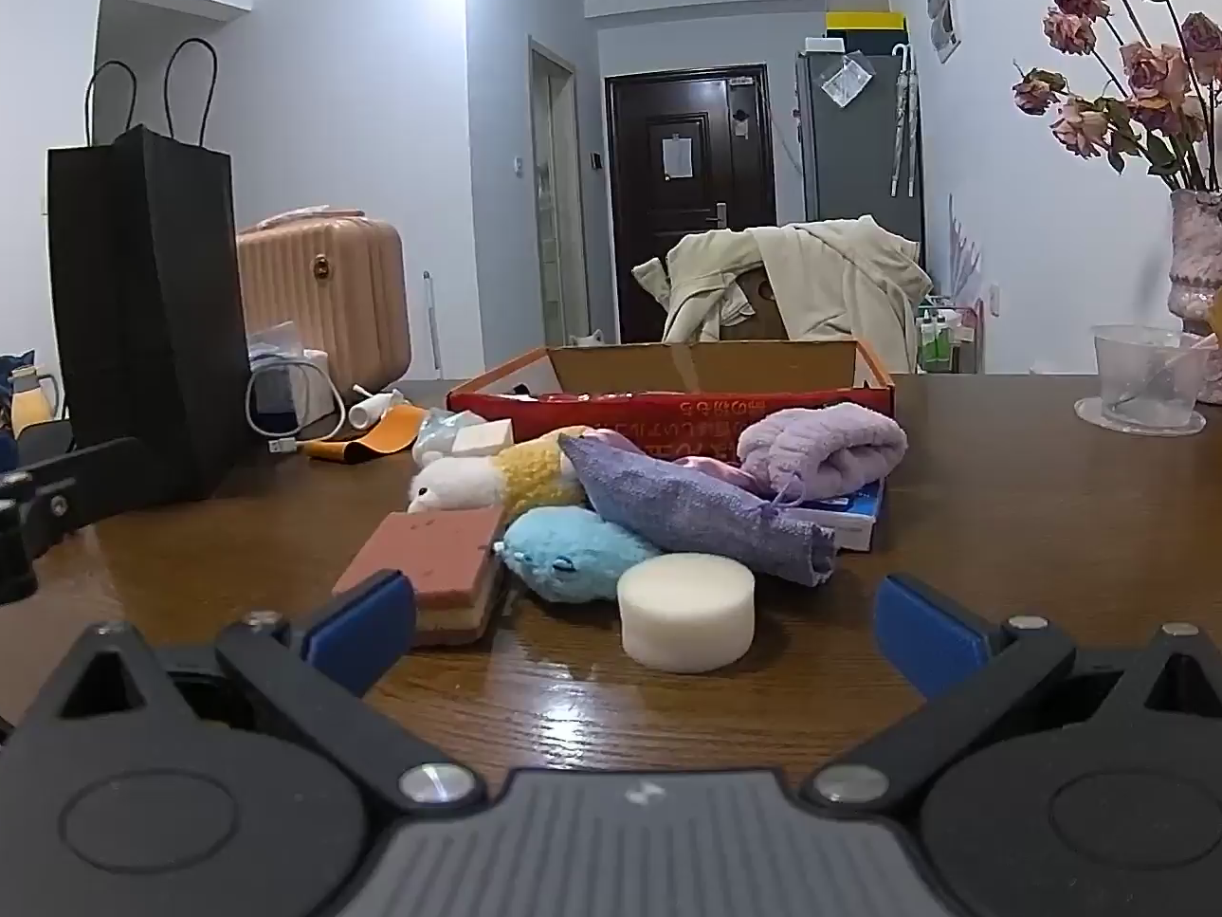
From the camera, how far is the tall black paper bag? About 46.3 centimeters
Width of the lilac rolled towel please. About 5.2 centimeters
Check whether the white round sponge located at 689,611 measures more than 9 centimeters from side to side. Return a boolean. False
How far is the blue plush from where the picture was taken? About 32.8 centimeters
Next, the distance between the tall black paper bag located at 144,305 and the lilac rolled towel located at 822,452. About 52.5 centimeters
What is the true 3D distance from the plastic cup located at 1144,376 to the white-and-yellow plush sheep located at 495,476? About 57.6 centimeters
